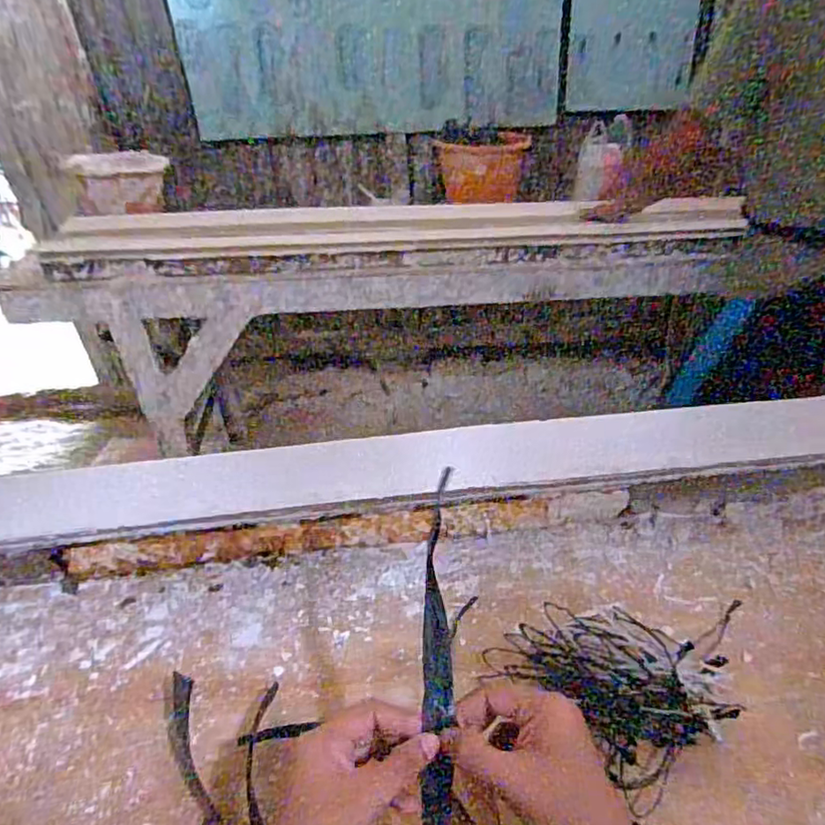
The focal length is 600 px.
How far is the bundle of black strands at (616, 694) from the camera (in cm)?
49.1
